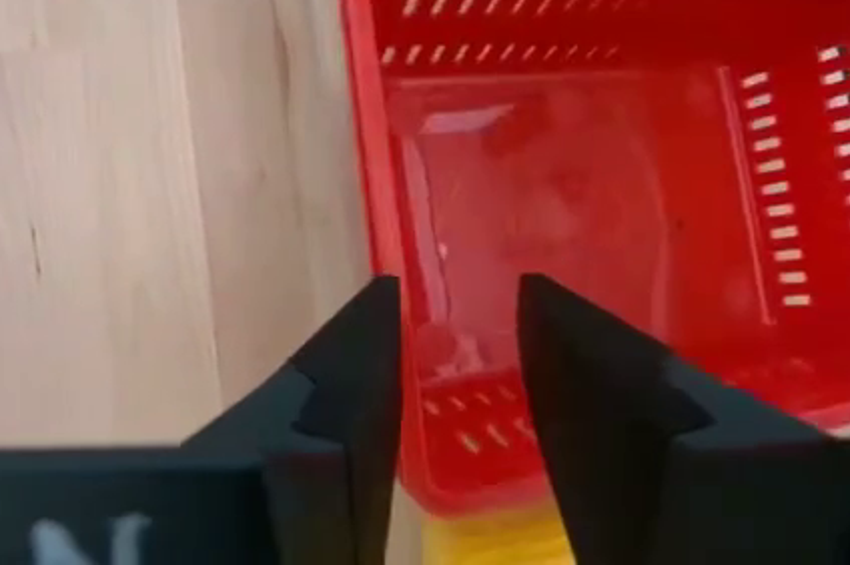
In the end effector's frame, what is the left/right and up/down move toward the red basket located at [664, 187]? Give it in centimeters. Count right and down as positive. [9.3, 2.8]
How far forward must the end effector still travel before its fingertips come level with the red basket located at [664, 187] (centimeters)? 14.8
